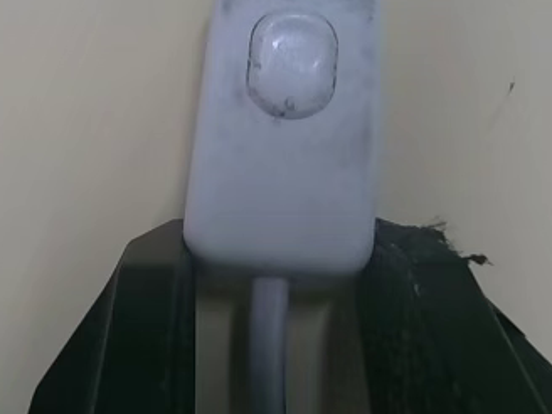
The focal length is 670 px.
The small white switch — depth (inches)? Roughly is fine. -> 3 in
